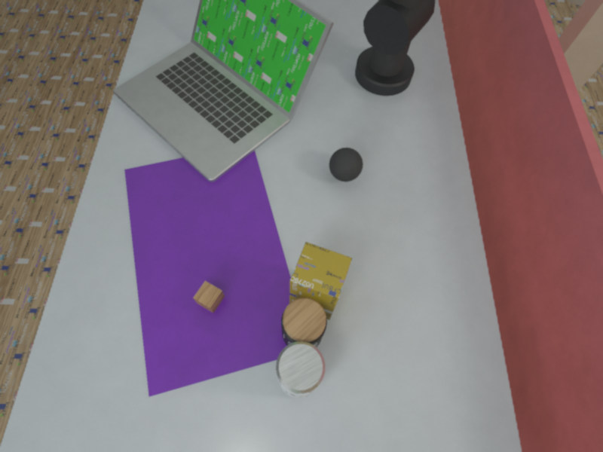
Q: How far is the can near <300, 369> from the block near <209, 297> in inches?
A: 8.3 inches.
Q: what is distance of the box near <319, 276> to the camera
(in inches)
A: 22.4 inches.
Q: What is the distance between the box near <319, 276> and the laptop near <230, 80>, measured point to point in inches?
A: 21.5 inches.
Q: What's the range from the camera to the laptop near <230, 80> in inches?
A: 35.1 inches.
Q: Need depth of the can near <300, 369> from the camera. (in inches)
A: 20.6 inches.
